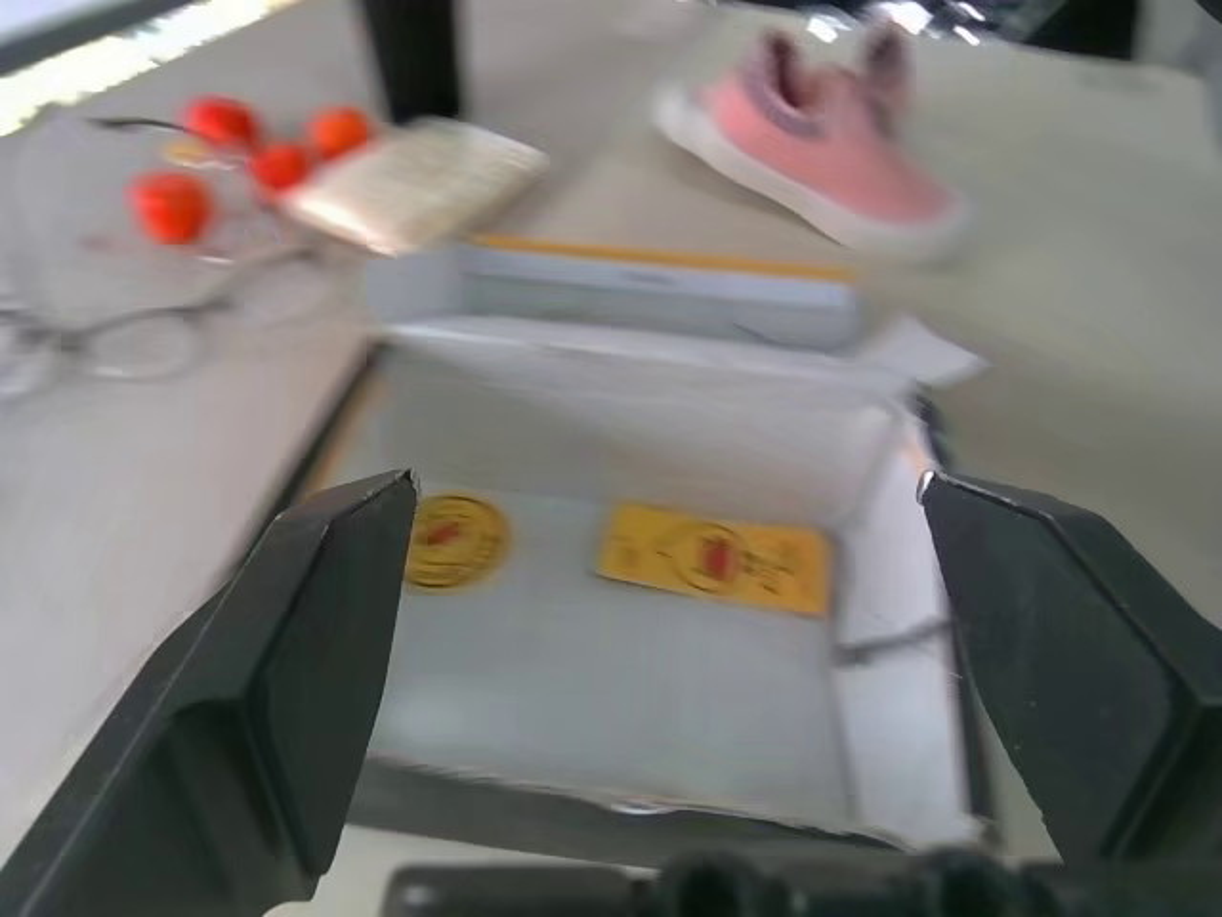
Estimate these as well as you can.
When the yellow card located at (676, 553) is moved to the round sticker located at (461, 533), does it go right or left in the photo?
Left.
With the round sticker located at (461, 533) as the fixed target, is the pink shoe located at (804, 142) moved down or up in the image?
Down.
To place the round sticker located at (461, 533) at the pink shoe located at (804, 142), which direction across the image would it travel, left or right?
Right.
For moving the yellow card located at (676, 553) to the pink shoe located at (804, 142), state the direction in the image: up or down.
Up.
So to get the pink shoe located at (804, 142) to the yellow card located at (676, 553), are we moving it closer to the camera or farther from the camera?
Closer.
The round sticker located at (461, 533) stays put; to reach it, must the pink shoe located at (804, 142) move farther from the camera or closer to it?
Closer.
